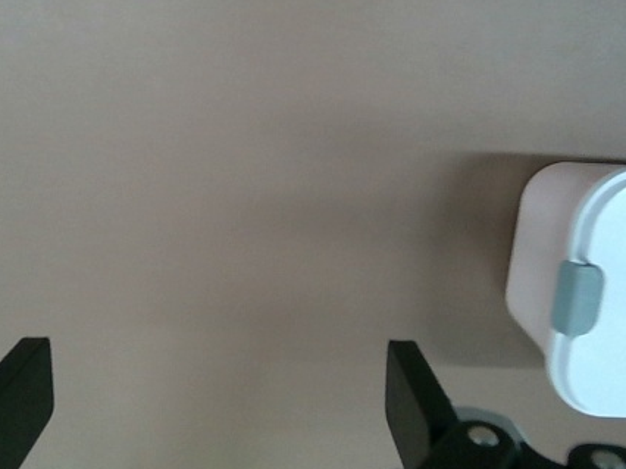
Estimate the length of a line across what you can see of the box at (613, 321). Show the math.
Physical size ≈ 23.1 cm
Edges: (613, 165), (613, 415)
Size in the image = 415 - 165 = 250 px
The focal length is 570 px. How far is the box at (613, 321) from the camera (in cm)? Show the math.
Distance from the camera = focal length * physical size / size in the image = 570 * 23.1 / 250 = 52.7 cm
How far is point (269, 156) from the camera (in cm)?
61.1
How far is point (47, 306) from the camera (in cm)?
62.5
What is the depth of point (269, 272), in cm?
63.5
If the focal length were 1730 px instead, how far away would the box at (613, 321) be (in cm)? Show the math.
Distance from the camera = focal length * physical size / size in the image = 1730 * 23.1 / 250 = 159.9 cm
